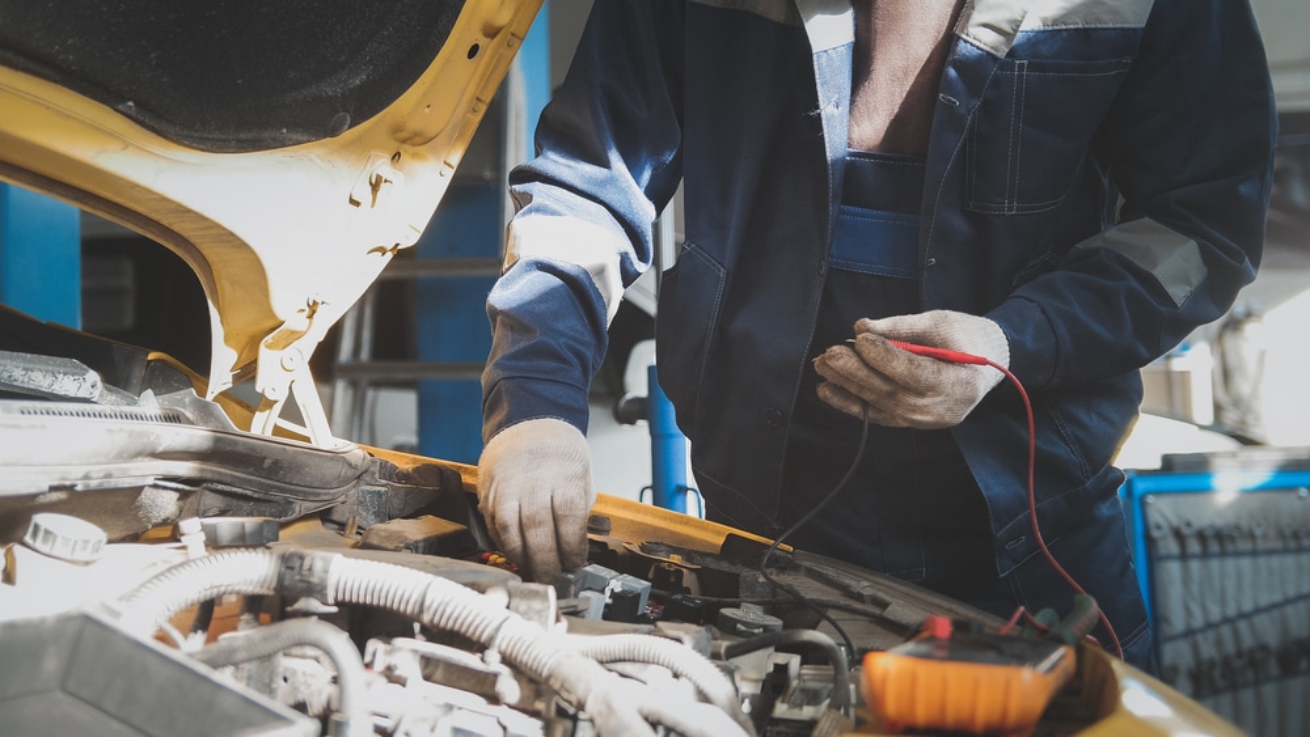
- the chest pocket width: 12.0 centimetres
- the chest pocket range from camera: 126.1 centimetres
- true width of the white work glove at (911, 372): 10.8 centimetres
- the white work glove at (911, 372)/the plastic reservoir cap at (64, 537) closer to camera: The plastic reservoir cap
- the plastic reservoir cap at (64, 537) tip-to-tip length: 5.2 centimetres
